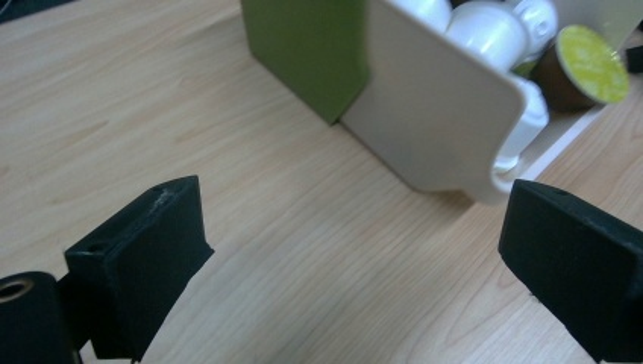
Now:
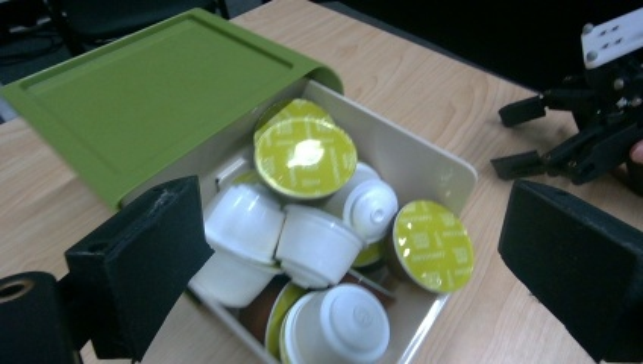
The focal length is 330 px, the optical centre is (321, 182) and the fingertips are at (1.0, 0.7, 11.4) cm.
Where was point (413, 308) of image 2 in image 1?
[559, 125]
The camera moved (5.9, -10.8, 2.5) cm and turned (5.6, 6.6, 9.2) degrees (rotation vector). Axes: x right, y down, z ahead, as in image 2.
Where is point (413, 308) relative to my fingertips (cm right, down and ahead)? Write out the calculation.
Match in image 1: (559, 125)
Lens distortion: small
Corrected for the turn = (559, 125) rotated by (-5.6, -6.6, -9.2) degrees = (494, 129)
Disparity in y = 129 − 308 = -179 px
Pixels from centre = 129 − 182 = -53 px
Depth = (focal length × move down − pixels from centre × move ahead) / disparity = (330 × (-10.8) − (-53) × 2.5) / (-179) = (-3564 − (-132.5)) / (-179) = -3431.5 / (-179) = 19.2 cm
Right of the camera = (x − centre x) × depth / focal length = (413 − 321) × 19.2 / 330 = 5.4 cm
Down from the camera = (y − centre y) × depth / focal length = (308 − 182) × 19.2 / 330 = 7.3 cm
Offset = (right, down, depth) − fingertips = (5.4, 7.3, 19.2) − (1.0, 0.7, 11.4) = (4.4, 6.6, 7.8) cm
Between the fingers? no
